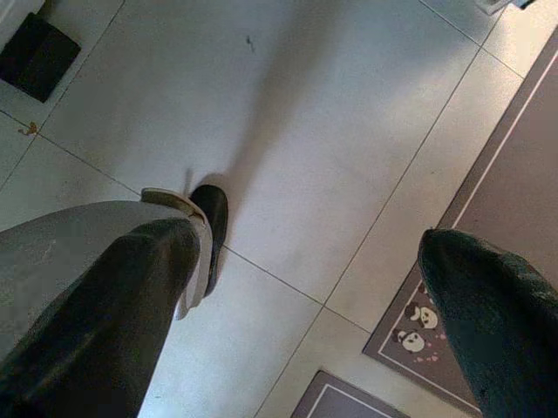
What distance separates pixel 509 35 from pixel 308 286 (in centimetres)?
59.9

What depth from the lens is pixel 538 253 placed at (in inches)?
27.30

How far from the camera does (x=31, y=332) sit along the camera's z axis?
0.060 metres

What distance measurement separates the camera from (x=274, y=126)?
0.622 meters

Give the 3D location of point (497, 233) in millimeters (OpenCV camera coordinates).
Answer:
(423, 55, 681)

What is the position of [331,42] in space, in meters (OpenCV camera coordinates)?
(0.092, -0.290, 0.624)

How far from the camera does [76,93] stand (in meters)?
0.590

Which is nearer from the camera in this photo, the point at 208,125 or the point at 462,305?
the point at 462,305

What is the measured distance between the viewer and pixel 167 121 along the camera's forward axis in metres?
0.604

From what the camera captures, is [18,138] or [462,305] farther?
[18,138]

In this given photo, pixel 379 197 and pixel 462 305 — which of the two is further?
pixel 379 197

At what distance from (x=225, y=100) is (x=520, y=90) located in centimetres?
55.5

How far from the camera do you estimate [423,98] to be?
64.4 centimetres

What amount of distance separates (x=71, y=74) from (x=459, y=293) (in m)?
0.685

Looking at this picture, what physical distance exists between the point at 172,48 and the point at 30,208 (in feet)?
1.187

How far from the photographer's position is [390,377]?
0.673 m

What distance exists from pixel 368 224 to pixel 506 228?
0.280m

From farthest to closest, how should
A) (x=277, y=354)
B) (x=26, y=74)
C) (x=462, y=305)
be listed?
(x=277, y=354)
(x=26, y=74)
(x=462, y=305)

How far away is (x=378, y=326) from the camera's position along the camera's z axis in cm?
66.5

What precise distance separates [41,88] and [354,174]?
0.543 m

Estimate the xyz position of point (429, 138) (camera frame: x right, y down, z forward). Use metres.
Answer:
(0.277, -0.123, 0.650)

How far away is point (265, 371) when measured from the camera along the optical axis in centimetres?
64.9

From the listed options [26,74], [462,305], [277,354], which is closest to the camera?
[462,305]
